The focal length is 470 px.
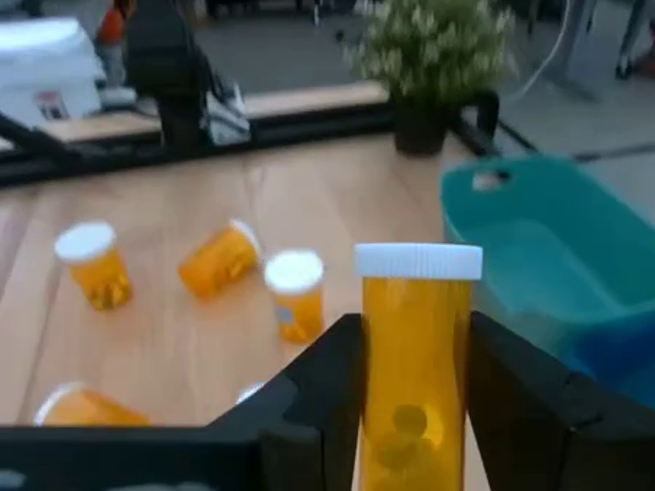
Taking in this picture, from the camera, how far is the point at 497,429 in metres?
0.08

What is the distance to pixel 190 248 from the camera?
488mm

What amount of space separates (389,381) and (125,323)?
376 millimetres

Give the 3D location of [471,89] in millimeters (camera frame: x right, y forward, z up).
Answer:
(158, 501, 171)

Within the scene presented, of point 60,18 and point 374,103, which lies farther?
point 60,18

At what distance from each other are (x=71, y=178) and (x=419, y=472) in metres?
0.62

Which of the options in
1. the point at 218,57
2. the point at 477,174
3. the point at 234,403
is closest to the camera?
the point at 234,403

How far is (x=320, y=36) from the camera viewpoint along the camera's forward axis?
378.1 cm

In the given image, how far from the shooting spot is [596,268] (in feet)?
1.36

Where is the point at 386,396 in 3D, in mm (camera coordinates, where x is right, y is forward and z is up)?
(11, 88, -29)

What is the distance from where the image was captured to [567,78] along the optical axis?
3.00 metres

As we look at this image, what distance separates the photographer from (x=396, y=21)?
1.588ft

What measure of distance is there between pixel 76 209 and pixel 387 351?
1.816 ft

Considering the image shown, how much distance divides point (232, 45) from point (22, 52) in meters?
2.01

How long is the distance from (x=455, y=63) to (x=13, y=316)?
483mm

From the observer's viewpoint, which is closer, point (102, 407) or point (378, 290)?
point (378, 290)

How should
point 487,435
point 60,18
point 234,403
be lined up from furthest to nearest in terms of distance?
point 60,18 → point 234,403 → point 487,435

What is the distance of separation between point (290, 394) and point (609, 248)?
420mm

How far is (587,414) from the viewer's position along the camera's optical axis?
0.188 feet

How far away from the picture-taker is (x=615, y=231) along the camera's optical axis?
0.39m

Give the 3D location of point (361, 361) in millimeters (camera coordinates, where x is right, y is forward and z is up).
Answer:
(7, 88, -22)

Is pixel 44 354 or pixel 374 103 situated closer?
pixel 44 354

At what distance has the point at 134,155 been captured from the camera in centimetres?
60.3
